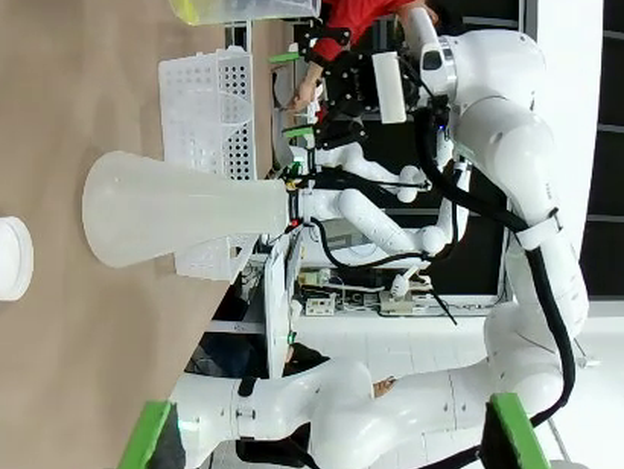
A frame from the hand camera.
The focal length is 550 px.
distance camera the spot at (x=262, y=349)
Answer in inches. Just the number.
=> 101.1
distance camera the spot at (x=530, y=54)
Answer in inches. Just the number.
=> 24.7
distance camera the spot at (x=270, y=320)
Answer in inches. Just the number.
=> 82.8
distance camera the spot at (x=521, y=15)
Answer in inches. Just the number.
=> 158.7
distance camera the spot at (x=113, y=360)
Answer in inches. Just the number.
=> 19.4
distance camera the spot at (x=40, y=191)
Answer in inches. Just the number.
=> 14.5
